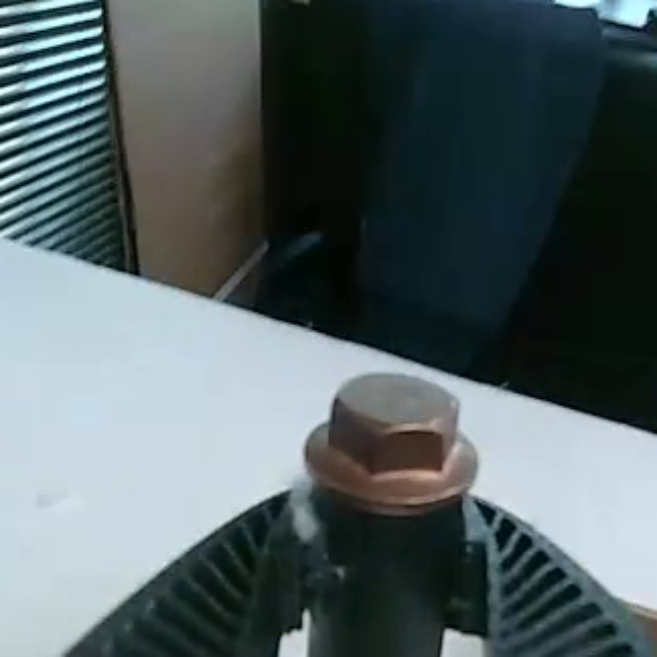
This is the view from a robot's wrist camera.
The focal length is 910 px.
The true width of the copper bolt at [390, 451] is 2.0cm.
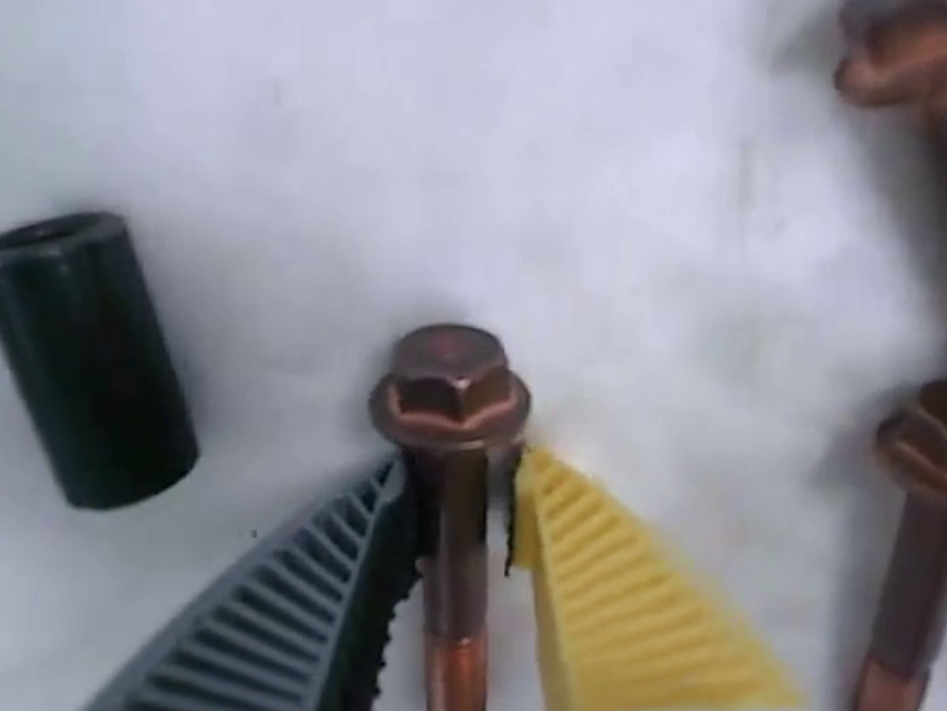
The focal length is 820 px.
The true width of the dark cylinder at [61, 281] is 1.9cm.
